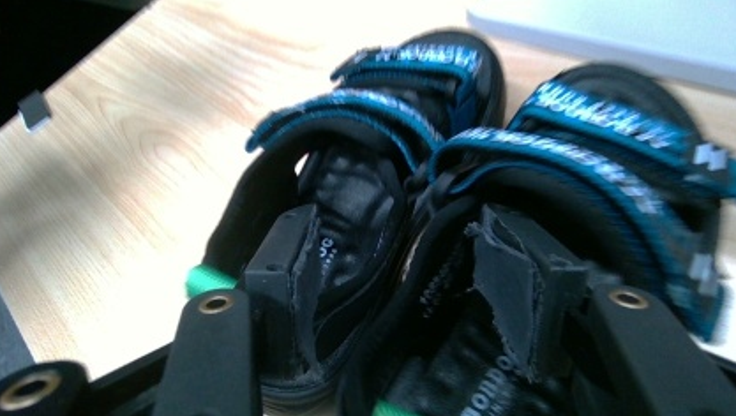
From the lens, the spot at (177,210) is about 23 cm away.
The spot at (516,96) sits 20 cm from the camera.
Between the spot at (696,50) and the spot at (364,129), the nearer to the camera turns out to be the spot at (364,129).
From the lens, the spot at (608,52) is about 19 cm away.
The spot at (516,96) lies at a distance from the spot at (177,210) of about 20 cm.
